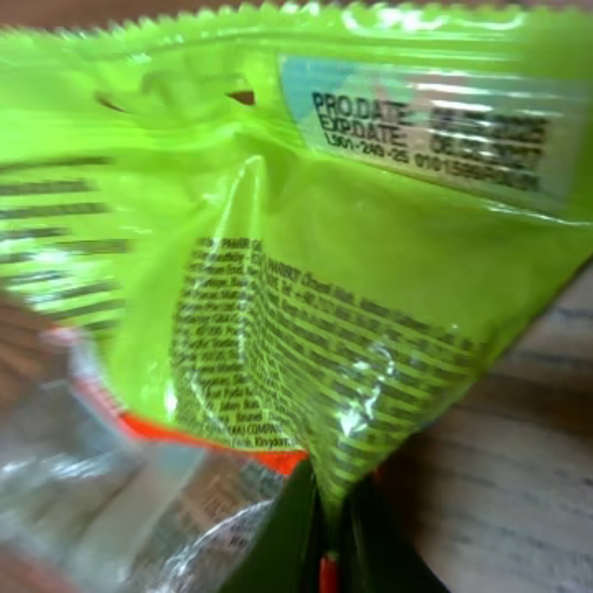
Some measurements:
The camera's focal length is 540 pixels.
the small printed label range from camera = 10.6cm
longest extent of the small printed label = 6.2cm
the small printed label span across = 2.2cm
